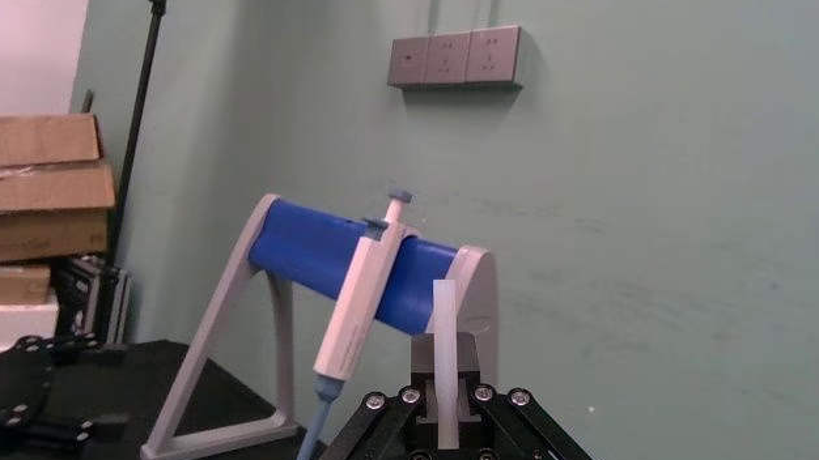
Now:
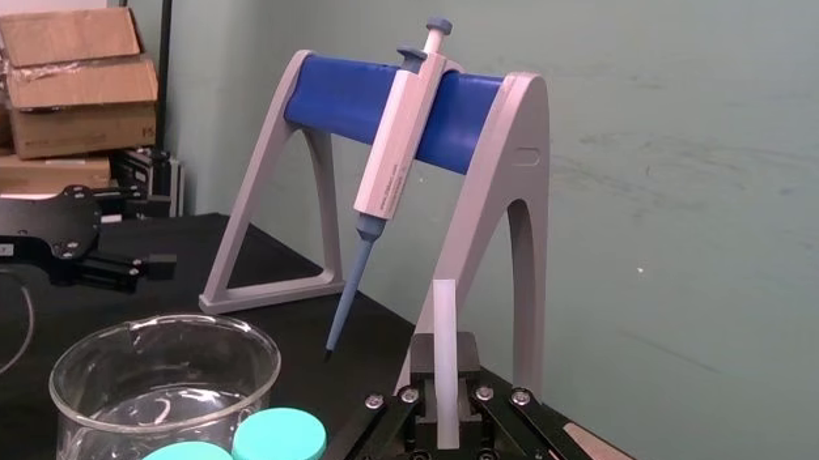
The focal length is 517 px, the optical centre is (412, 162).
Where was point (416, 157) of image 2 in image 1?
[375, 317]
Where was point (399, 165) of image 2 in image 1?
[359, 327]
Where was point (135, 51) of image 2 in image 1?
[94, 156]
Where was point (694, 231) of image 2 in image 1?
[638, 372]
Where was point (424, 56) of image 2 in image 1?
[386, 225]
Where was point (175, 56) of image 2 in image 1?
[135, 163]
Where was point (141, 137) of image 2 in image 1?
[89, 244]
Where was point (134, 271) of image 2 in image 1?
[82, 435]
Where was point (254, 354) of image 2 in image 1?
out of view
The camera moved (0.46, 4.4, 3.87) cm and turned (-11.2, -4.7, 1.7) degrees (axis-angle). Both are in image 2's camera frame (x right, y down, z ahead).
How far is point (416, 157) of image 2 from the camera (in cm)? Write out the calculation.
Match in image 1: (375, 317)
Lens distortion: small
With the camera's turn undone = (375, 317) rotated by (11.2, 4.7, -1.7) degrees = (421, 212)
Parallax in y = 212 − 157 = 55 px
Pixels from centre = 212 − 162 = 50 px
Depth = (focal length × move down − pixels from centre × move ahead) / parallax = (517 × 4.4 − 50 × 3.87) / 55 = (2274.8 − 193.5) / 55 = 2081.3 / 55 = 37.8 cm
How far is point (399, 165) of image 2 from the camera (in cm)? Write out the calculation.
Match in image 1: (359, 327)
Lens distortion: small
With the camera's turn undone = (359, 327) rotated by (11.2, 4.7, -1.7) degrees = (406, 221)
Parallax in y = 221 − 165 = 56 px
Pixels from centre = 221 − 162 = 59 px
Depth = (focal length × move down − pixels from centre × move ahead) / parallax = (517 × 4.4 − 59 × 3.87) / 56 = (2274.8 − 228.33) / 56 = 2046.47 / 56 = 36.5 cm
